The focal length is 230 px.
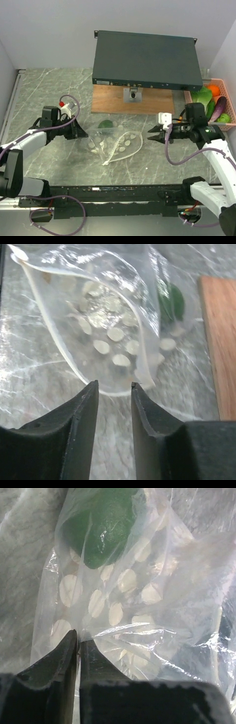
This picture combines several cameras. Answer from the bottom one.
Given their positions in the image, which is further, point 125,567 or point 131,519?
point 125,567

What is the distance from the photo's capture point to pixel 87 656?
0.10 meters

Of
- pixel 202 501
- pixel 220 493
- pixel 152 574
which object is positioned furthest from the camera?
pixel 220 493

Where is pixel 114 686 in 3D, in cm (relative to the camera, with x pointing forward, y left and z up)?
(3.3, 0.1, -1.2)

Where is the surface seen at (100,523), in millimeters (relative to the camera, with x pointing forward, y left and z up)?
(170, 14, 61)

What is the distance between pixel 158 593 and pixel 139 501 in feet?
0.28

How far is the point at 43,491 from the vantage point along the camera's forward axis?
179 millimetres

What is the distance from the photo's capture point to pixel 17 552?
170mm

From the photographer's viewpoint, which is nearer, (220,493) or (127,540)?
(127,540)

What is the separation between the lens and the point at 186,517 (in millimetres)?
383

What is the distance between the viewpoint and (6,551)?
16.3 centimetres

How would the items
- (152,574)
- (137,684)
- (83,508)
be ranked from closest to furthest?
(137,684) → (83,508) → (152,574)

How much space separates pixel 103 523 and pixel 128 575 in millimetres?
56

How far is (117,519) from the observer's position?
0.568ft

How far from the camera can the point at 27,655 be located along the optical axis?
0.629ft

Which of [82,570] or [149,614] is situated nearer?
[82,570]

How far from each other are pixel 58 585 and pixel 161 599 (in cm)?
9.6

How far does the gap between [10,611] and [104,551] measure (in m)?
0.09

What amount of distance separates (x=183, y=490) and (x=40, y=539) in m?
0.27

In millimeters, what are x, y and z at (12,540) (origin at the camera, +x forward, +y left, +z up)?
(165, 79, 49)

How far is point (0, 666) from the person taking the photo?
17.4 cm

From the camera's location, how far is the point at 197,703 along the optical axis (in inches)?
1.31
